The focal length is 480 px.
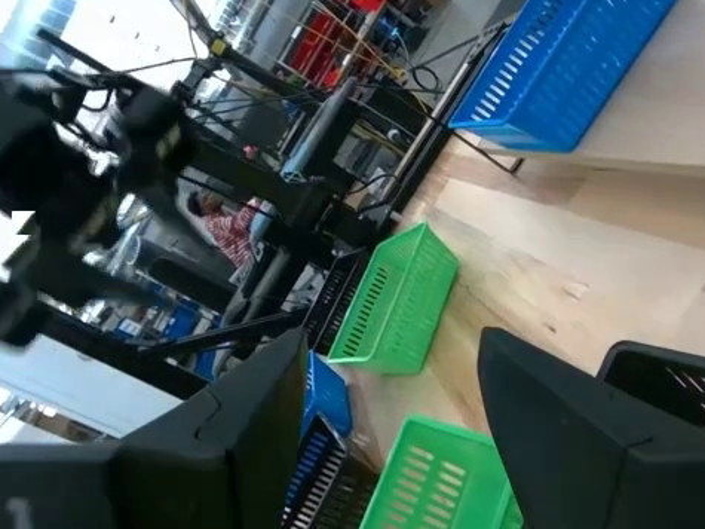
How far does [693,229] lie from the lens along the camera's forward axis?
275 millimetres

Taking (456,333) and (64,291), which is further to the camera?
(456,333)

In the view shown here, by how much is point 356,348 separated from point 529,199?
253mm

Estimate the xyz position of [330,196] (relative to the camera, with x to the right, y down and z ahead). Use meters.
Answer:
(-0.035, -0.105, 0.752)

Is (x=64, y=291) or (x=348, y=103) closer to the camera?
(x=64, y=291)

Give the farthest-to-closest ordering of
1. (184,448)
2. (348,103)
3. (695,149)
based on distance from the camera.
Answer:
(348,103) > (695,149) > (184,448)

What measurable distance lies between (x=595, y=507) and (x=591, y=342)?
0.261m

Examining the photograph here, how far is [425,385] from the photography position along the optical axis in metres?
0.444

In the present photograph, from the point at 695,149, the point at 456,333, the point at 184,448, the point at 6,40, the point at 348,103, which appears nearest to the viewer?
the point at 184,448

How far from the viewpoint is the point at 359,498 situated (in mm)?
409

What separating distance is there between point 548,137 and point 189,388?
701 millimetres

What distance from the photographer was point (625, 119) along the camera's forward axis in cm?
30.3

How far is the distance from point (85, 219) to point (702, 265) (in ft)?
1.189

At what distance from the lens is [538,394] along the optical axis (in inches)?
3.05

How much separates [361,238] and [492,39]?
1.263 feet

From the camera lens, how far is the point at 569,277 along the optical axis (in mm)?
350

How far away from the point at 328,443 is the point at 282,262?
828 millimetres

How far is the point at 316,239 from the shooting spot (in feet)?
4.037

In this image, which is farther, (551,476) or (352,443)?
(352,443)

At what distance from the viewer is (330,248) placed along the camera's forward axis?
1.225 meters

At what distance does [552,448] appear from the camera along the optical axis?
7.4 centimetres

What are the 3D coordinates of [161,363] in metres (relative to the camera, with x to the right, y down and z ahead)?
(-0.319, 0.164, 0.794)

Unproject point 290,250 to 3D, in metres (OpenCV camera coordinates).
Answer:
(-0.161, -0.036, 1.242)
